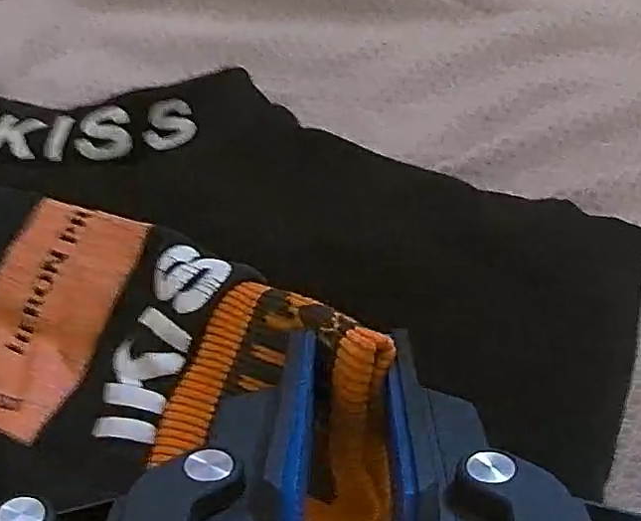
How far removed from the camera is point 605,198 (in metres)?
0.192

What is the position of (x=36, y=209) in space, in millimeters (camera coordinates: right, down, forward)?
(-87, -14, 172)

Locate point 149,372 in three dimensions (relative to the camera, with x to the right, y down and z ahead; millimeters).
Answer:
(-41, 28, 143)

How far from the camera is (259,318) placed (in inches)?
5.33

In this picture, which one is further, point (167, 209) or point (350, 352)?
point (167, 209)

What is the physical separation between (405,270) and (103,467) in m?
0.092

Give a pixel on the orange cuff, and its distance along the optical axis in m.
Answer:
(348, 439), 0.113 m

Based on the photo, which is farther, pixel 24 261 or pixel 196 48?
pixel 196 48

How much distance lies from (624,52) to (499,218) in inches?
4.98

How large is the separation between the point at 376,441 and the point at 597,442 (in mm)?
60

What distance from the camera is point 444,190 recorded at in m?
0.186

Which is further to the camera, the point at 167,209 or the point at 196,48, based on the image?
the point at 196,48

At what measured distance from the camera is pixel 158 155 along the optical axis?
0.197 metres

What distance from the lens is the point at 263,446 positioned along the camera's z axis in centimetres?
8.5

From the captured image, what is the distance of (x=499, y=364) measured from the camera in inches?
5.69

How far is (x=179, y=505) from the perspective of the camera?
70mm

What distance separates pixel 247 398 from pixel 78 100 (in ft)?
0.591

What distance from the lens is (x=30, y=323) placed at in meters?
0.151
